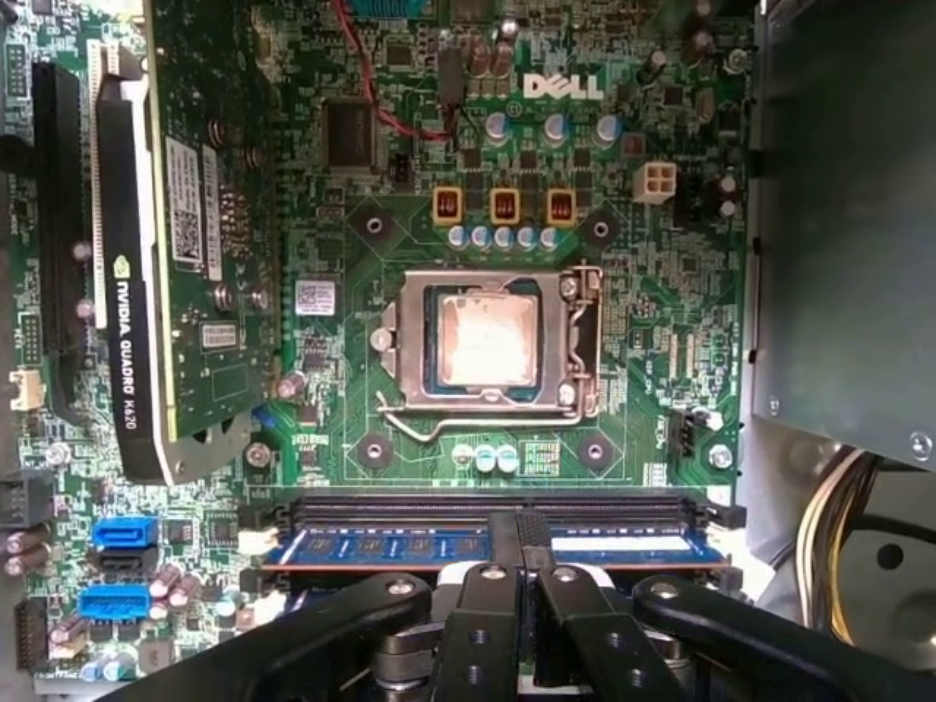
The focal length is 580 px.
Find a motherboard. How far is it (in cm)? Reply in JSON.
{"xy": [436, 259], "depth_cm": 19.1}
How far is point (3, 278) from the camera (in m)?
0.186
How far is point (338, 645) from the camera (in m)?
0.093
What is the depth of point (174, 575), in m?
0.194
